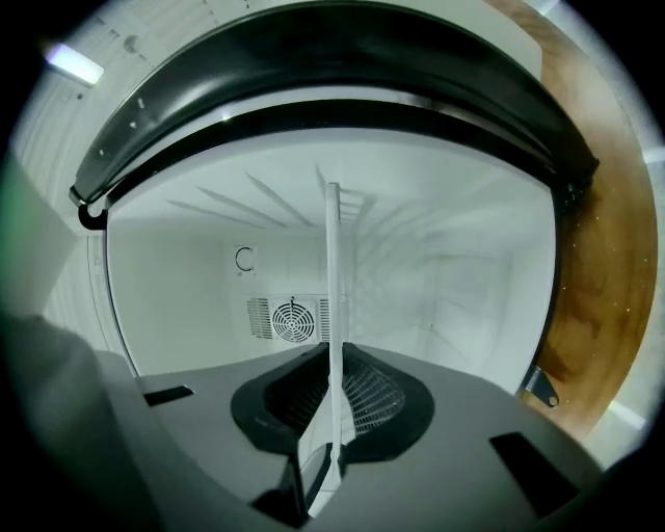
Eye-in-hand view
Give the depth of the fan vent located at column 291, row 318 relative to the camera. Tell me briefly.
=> About 27.6 cm.
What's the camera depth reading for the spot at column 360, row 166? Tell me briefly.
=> Close to 8.7 cm.
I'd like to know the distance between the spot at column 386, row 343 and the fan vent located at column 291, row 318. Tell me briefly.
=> About 18.5 cm.
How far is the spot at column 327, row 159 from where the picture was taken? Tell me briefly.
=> The spot at column 327, row 159 sits about 8.0 cm away.
